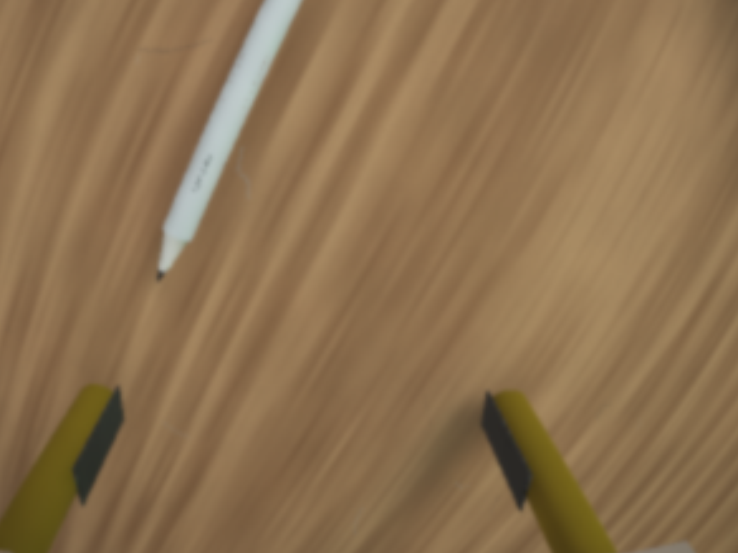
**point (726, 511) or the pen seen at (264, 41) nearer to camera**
The pen seen at (264, 41).

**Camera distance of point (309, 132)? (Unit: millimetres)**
About 138 mm.

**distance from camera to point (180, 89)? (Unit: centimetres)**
About 13.1 cm.

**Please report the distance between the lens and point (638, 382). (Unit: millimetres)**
About 173 mm.

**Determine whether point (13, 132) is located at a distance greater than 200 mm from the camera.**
No.

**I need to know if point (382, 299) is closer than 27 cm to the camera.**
Yes.

